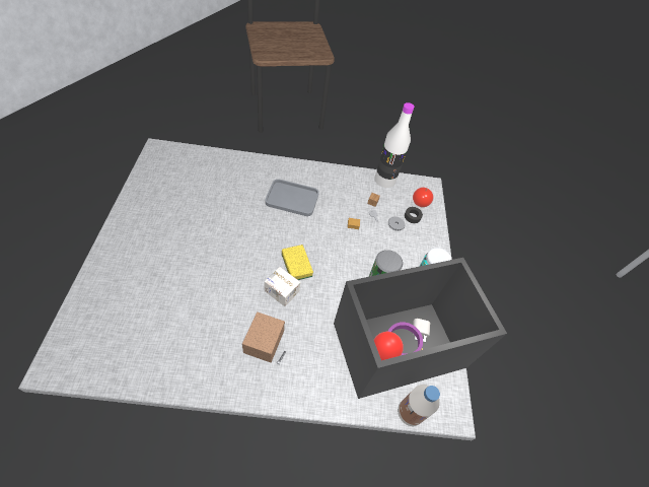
### I want to know how far the box seen at (264, 337) is from the camera. Round it.
1.0 meters

### Find the depth of the tray seen at (292, 197). Round it.
1.3 meters

### how far away is pixel (395, 154) from the camera in this shot
Round it.
1.3 meters

### Is pixel (555, 334) further back in the scene than the bottle seen at (419, 405)?
Yes

### Report the depth value at pixel (277, 289). Round it.
1.0 meters

### Check whether the distance from the camera to pixel (378, 301) exceeds 1.8 meters.
No

### How far is pixel (276, 234) from me, looking through this camera? Round it.
1.2 meters

